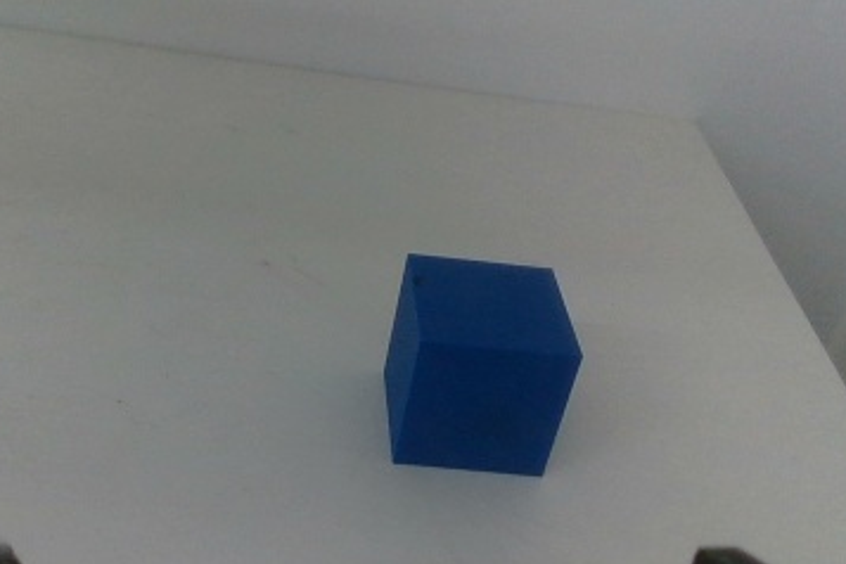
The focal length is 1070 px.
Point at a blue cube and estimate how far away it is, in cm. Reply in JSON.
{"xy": [484, 354], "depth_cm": 32.9}
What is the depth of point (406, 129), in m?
0.580
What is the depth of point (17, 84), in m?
0.555
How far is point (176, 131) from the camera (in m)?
0.539
